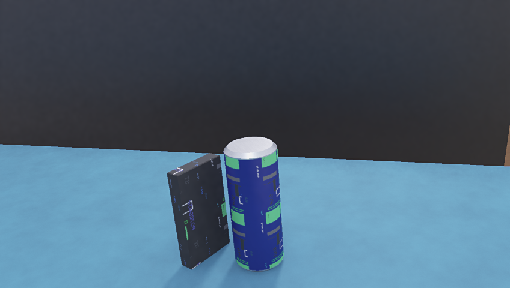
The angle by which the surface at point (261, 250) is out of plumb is 0°.
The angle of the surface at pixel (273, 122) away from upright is 0°.
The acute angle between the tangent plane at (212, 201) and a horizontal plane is 90°.
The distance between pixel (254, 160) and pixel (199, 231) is 4 in.
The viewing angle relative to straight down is 70°.
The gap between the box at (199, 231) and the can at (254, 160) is 1 in.
